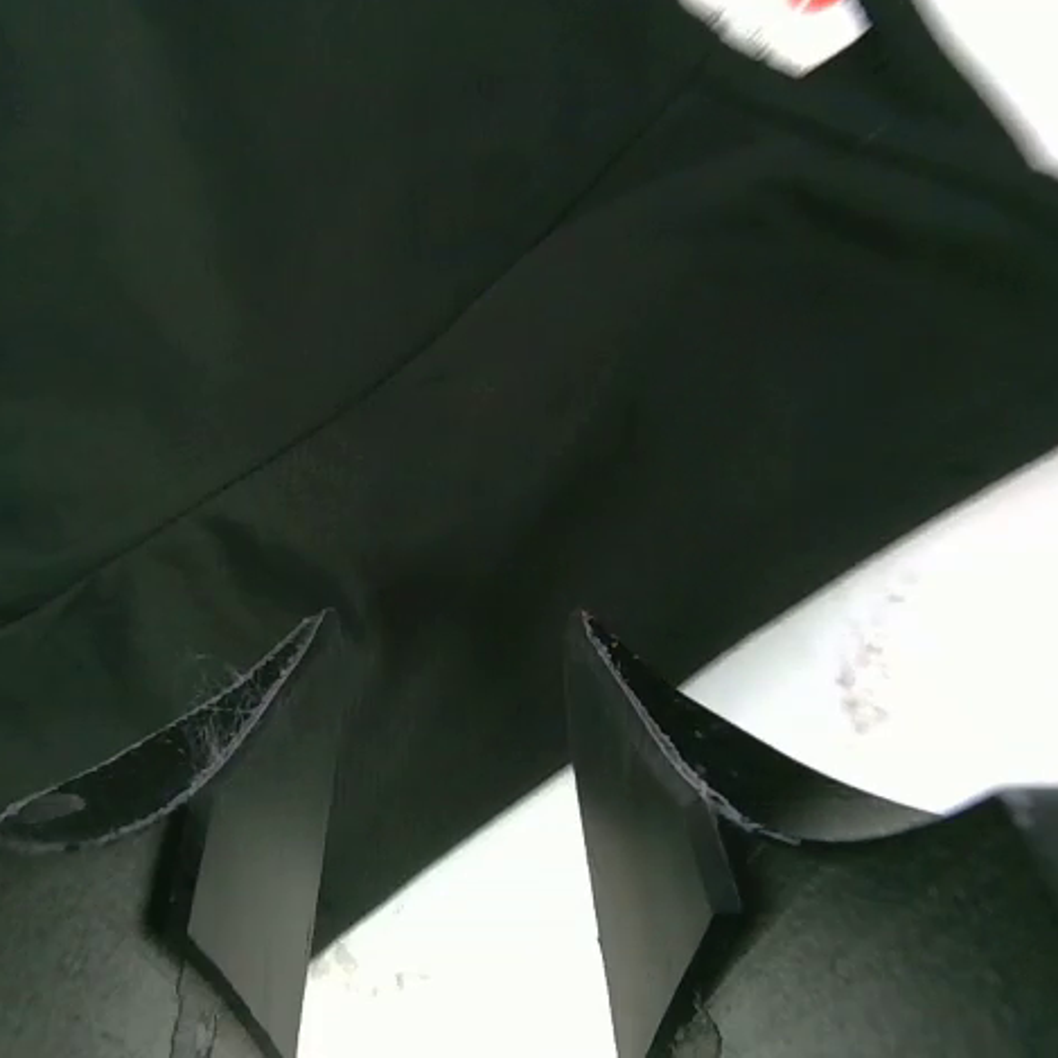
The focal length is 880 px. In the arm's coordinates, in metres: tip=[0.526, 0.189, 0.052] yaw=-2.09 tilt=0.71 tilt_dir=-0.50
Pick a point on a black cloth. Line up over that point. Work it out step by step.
Black cloth: pixel (199, 312)
Spot straight below the gripper: (456, 591)
Offset right in the picture ≈ -0.051 m
Offset up in the picture ≈ 0.057 m
Picture right, in the arm's axes = (cos(yaw), sin(yaw)) = (cos(-2.09), sin(-2.09)) = (-0.496, -0.868)
Picture up, in the arm's axes = (-sin(yaw), cos(yaw)) = (0.868, -0.496)
Move = offset right × picture right + offset up × picture up = -0.051 × (-0.496, -0.868) + 0.057 × (0.868, -0.496) = (0.075, 0.016) m
Goal = tip + move = (0.526, 0.189) + (0.075, 0.016) = (0.601, 0.205) m
Length of the move = √(0.075² + 0.016²) = 0.077 m
Lined up already (within 0.02 m)? 0.077 ≥ 0.02, so no
